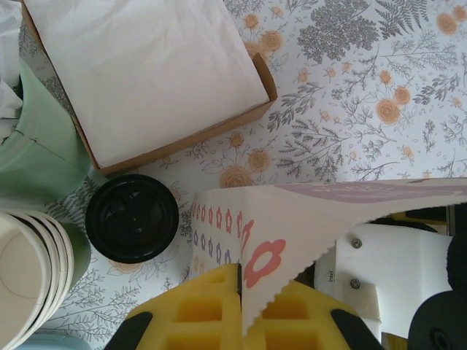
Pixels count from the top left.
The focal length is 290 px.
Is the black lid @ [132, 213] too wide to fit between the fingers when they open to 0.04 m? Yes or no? yes
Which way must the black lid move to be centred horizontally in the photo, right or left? right
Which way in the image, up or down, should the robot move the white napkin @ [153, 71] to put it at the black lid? down
